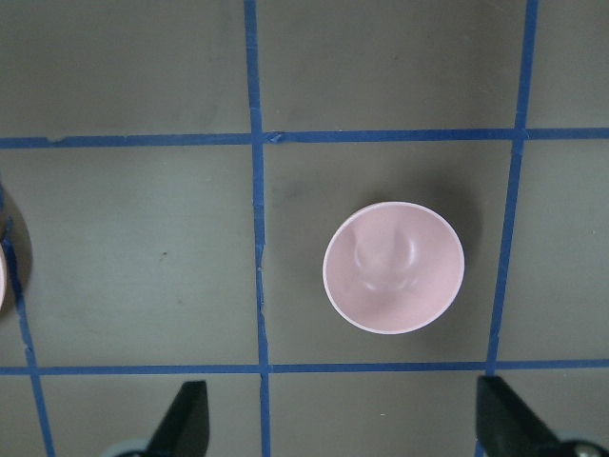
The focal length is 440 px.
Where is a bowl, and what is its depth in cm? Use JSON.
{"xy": [394, 262], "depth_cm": 42.3}
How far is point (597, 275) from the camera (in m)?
0.430
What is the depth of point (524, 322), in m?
0.445
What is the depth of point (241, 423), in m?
0.479
